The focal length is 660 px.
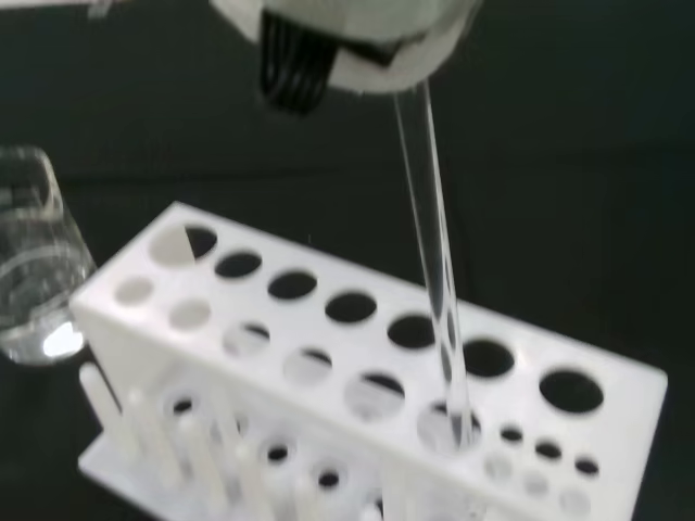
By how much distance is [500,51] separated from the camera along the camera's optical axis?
1.976ft

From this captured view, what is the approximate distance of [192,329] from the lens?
276 millimetres

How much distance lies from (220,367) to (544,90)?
0.41 m

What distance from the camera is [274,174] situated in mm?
490

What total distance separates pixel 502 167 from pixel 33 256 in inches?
12.21

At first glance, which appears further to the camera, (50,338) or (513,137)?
(513,137)

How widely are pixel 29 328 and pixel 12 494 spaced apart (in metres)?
0.09

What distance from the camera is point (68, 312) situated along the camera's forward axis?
361 millimetres

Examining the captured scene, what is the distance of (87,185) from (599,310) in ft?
1.20

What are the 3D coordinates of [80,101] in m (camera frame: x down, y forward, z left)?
(-0.140, 0.585, 0.236)

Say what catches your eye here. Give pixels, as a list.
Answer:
- upright glass rod [434, 271]

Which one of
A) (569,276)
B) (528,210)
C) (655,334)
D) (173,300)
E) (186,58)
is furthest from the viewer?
(186,58)

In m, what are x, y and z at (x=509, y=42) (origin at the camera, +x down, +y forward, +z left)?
(-0.201, 0.611, -0.146)

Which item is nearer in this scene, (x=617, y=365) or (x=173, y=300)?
(x=617, y=365)

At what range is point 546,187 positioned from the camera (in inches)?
18.05

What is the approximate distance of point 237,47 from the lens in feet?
2.10

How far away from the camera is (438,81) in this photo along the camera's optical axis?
0.57 metres

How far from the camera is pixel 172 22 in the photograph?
691 mm
